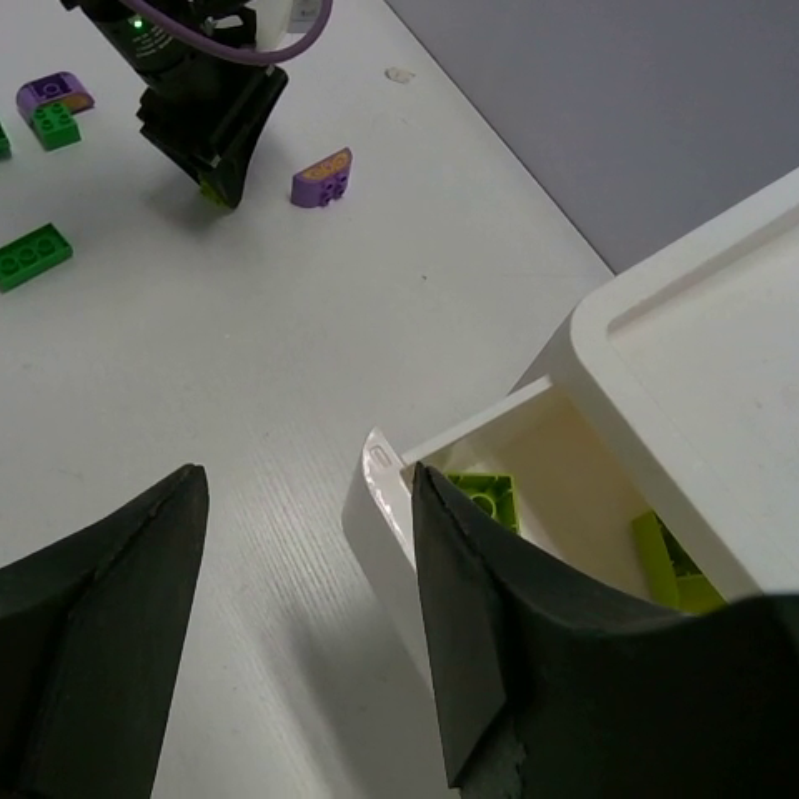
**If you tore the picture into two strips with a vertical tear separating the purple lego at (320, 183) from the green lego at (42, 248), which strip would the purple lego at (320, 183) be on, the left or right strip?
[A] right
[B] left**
[A]

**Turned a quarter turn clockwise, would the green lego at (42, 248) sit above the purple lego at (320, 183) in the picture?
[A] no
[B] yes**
[B]

